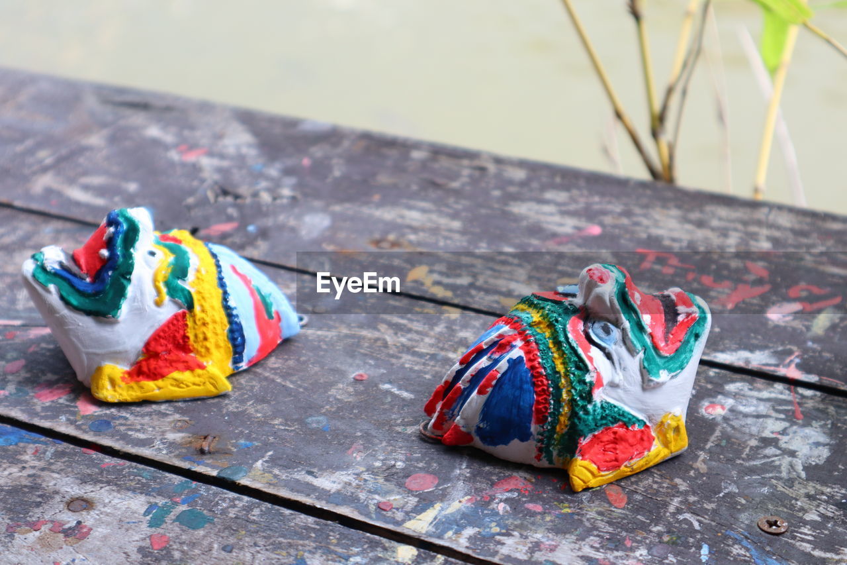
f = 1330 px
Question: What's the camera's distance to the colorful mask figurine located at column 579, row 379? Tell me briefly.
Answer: 356mm from the camera.

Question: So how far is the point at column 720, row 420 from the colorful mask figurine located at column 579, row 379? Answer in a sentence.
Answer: That's roughly 53mm.

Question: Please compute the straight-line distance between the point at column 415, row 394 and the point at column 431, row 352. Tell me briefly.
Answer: About 24mm.

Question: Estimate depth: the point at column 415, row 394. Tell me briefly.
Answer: Around 390mm.

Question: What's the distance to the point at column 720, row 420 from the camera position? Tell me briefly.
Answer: Close to 383mm.

